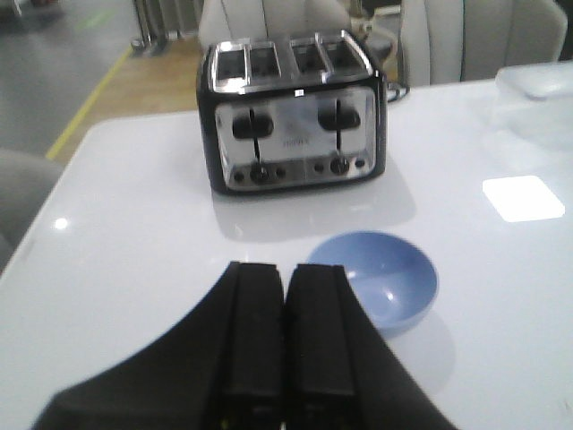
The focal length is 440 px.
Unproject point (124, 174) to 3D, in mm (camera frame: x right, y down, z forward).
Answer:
(-275, -35, 744)

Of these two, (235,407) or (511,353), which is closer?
(235,407)

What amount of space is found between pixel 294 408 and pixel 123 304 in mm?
492

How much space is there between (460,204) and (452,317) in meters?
0.198

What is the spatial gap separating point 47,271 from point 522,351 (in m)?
0.560

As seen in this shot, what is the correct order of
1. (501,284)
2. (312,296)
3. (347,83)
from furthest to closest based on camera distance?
(347,83) > (501,284) > (312,296)

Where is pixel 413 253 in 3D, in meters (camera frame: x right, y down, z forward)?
(0.138, 0.064, 0.482)

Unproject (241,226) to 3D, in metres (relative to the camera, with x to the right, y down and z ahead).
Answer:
(-0.064, 0.043, 0.613)

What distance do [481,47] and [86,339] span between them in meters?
1.350

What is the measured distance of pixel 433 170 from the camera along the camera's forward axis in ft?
2.250

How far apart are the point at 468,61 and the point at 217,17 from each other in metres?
0.803

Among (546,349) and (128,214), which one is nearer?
(546,349)

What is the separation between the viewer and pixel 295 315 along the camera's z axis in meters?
0.094

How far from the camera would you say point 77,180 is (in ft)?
2.421

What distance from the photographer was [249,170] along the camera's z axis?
24.55 inches

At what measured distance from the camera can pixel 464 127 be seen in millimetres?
787

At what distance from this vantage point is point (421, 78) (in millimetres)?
1326

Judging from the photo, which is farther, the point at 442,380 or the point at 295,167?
the point at 295,167

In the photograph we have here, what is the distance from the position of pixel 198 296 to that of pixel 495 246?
0.367 metres

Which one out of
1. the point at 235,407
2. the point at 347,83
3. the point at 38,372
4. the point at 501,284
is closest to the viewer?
the point at 235,407

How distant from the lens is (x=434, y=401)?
39.9cm

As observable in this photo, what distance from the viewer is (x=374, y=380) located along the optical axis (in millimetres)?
74

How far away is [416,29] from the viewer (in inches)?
49.92
